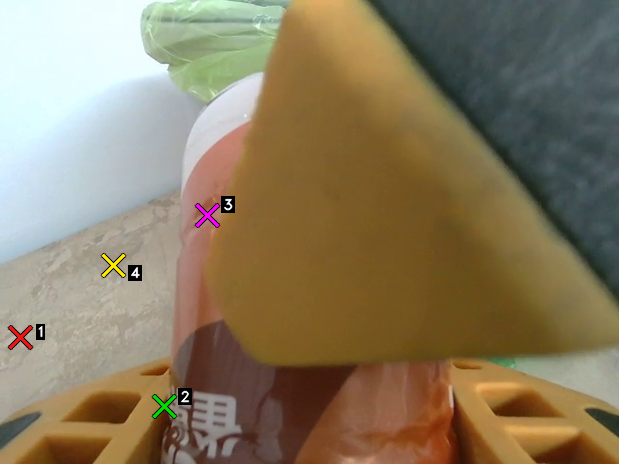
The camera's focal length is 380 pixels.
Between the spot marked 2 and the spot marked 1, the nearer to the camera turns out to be the spot marked 2.
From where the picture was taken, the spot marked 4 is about 510 millimetres away.
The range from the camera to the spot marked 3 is 63 millimetres.
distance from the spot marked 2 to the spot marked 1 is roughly 450 millimetres
